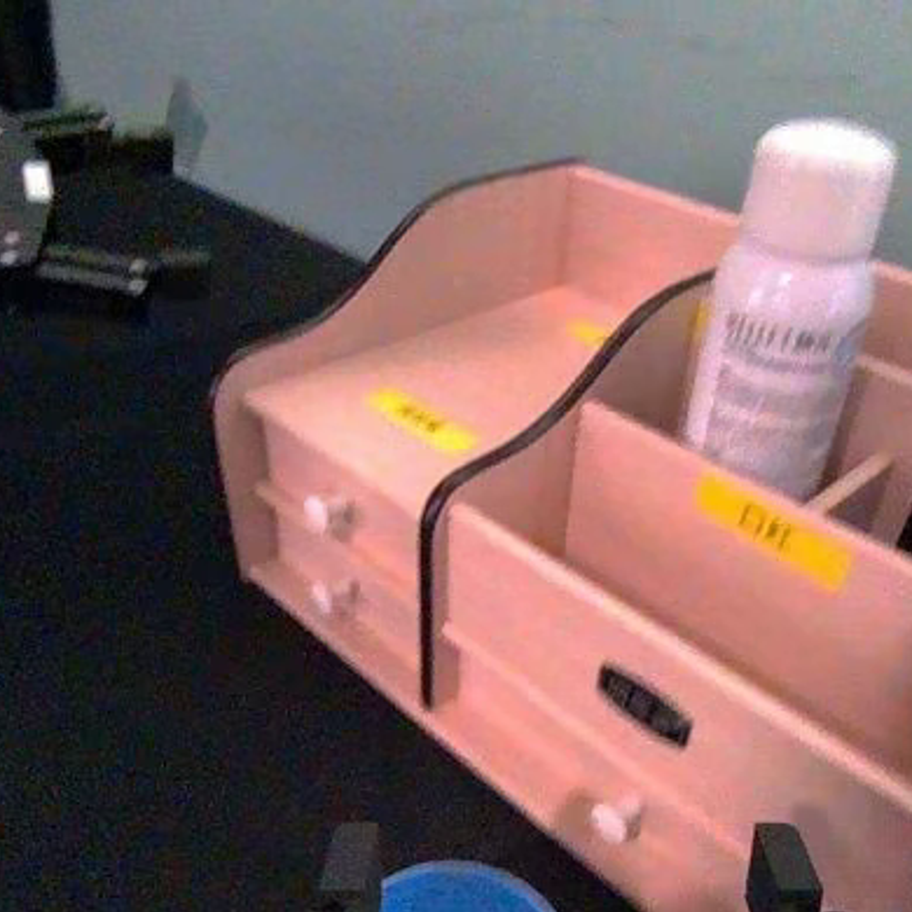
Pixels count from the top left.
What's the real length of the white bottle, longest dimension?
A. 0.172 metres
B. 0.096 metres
B. 0.096 metres
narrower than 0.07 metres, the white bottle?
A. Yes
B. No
A. Yes
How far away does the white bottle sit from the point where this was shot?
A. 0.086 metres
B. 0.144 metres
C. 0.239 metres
C. 0.239 metres
